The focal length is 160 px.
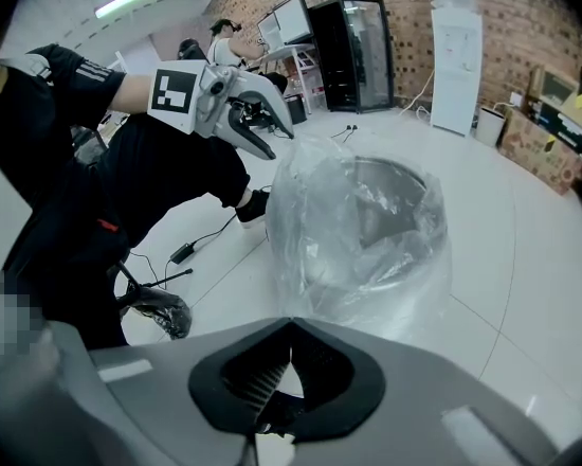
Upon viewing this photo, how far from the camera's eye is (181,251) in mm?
671

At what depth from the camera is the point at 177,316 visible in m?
0.427

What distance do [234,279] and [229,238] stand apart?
0.209m

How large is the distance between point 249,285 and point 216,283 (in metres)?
0.148

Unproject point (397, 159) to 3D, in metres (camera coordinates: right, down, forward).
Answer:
(0.540, -0.381, 0.691)

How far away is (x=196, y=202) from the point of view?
100.1cm

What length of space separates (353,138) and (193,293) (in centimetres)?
125.2

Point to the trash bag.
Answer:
(360, 240)

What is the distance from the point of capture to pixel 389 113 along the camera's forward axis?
3.677 ft

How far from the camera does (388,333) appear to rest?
1.022 feet

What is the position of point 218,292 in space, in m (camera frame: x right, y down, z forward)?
(-0.264, 0.216, 0.530)

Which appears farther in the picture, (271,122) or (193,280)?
(271,122)

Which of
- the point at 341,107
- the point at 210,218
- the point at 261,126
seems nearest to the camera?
the point at 210,218

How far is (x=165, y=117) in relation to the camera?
0.147 meters

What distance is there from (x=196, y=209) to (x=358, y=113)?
159.6 cm

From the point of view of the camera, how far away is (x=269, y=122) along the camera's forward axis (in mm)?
1552

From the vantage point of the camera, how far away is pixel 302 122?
4.691 feet

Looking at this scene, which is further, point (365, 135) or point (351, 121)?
point (351, 121)
